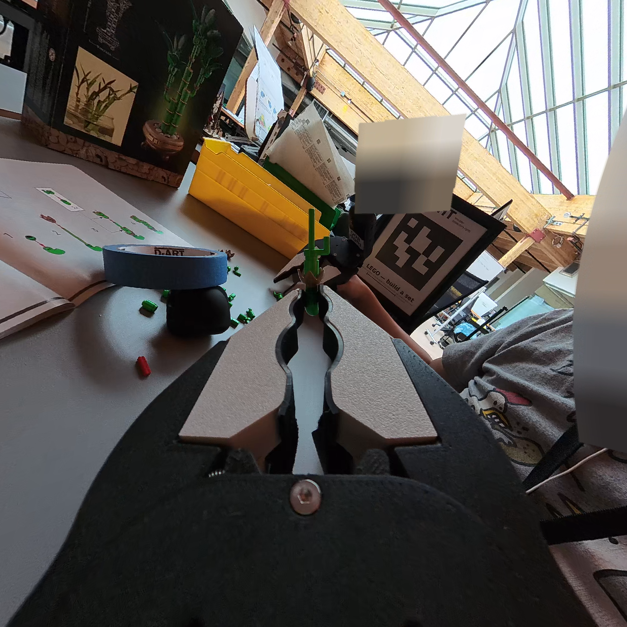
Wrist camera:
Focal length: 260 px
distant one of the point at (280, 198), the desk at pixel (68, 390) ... the point at (280, 198)
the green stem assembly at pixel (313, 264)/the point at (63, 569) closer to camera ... the point at (63, 569)
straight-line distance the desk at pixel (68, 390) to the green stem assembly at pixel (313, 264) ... 16cm
